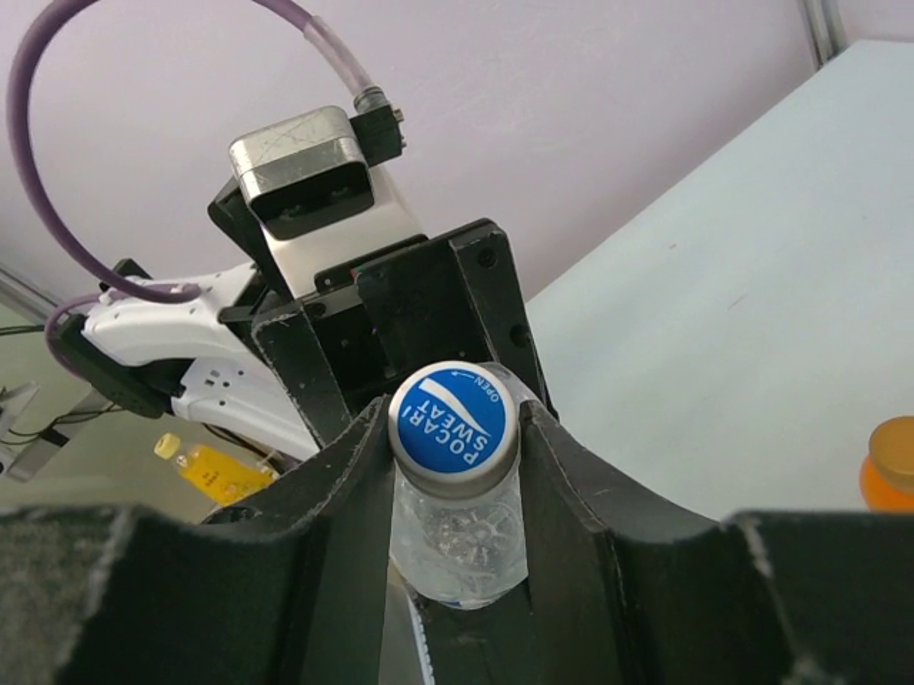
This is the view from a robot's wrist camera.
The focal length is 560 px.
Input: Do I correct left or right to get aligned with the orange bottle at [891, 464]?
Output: right
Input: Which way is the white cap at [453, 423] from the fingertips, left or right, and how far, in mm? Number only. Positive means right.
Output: -1
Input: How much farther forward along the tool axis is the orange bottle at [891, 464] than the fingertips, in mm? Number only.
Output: 63
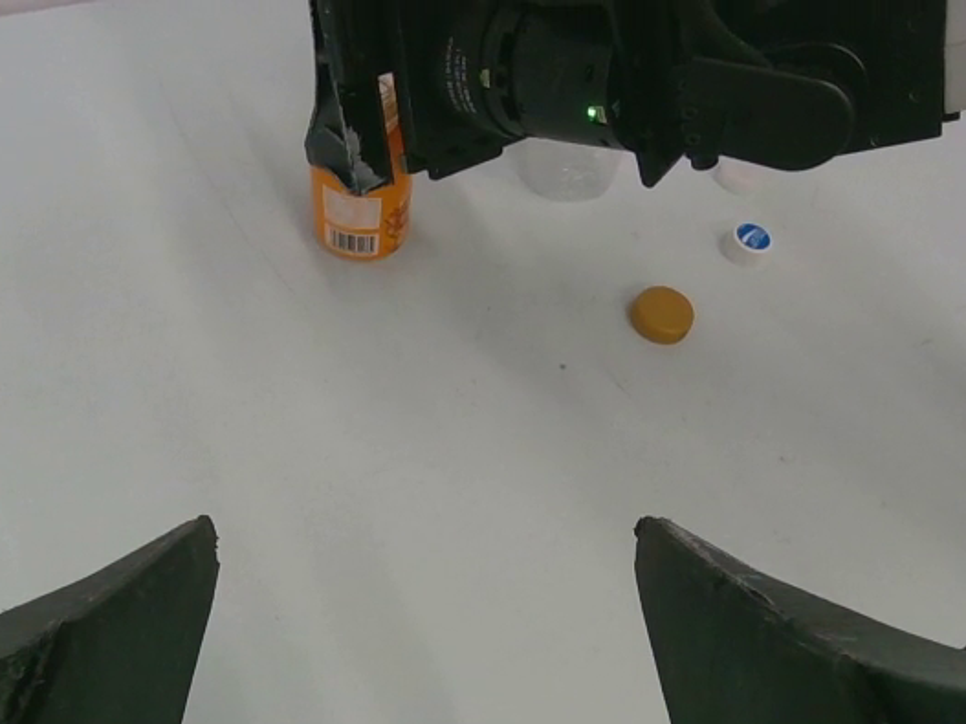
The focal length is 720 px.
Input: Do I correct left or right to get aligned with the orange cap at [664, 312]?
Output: right
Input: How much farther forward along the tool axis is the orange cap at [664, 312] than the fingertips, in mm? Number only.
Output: 281
